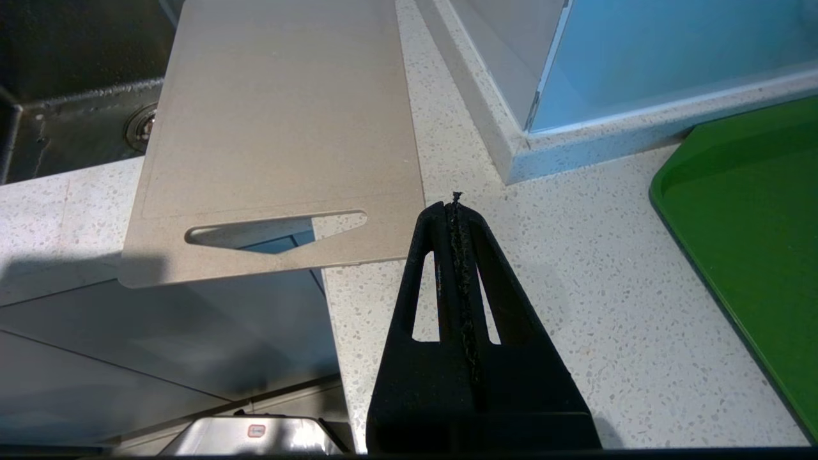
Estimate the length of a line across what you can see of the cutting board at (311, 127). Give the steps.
Physical size: about 25.9 cm
Opposite edges: (149, 145), (410, 117)
Apparent size = sqrt((410 - 149)^2 + (145 - 117)^2) = 262 px
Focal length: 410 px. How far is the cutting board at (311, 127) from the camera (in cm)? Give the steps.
Depth = focal length * physical size / apparent size = 410 * 25.9 / 262 = 40.5 cm
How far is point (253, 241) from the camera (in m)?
0.365
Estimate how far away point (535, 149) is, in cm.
34.2
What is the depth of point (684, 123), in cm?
36.9
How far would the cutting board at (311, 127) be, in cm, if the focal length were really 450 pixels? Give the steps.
Depth = focal length * physical size / apparent size = 450 * 25.9 / 262 = 44.5 cm
